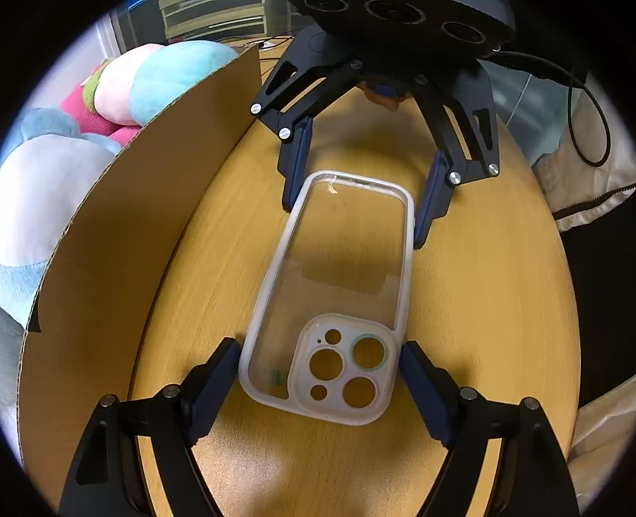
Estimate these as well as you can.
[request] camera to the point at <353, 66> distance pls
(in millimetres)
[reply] 104 mm or so.
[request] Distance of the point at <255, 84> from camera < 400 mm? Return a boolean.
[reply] true
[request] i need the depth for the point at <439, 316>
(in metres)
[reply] Depth: 0.129 m.
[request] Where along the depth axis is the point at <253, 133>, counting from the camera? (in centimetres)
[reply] It's about 19.5 cm away.
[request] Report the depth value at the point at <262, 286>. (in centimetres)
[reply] The point at <262, 286> sits about 13.1 cm away.
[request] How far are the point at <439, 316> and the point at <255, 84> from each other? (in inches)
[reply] Approximately 9.8 in.
